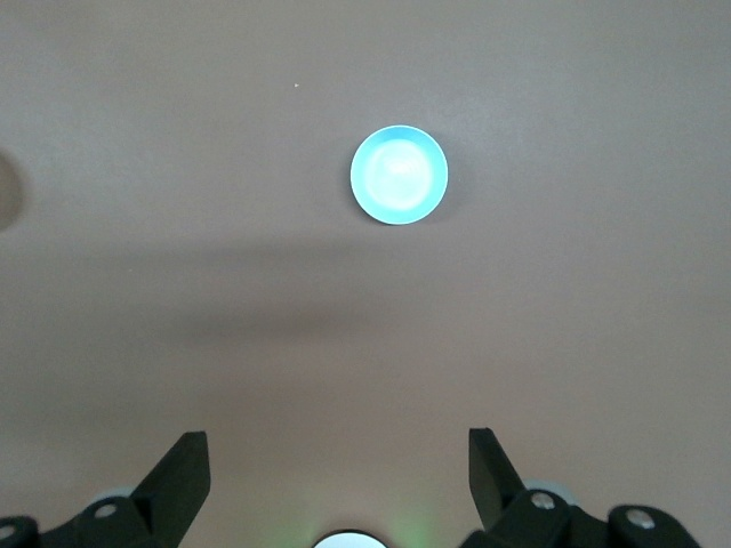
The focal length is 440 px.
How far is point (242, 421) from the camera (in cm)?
66.2
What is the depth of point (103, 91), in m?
0.576
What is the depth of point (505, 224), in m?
0.590
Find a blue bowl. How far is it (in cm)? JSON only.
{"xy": [398, 175], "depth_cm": 57.8}
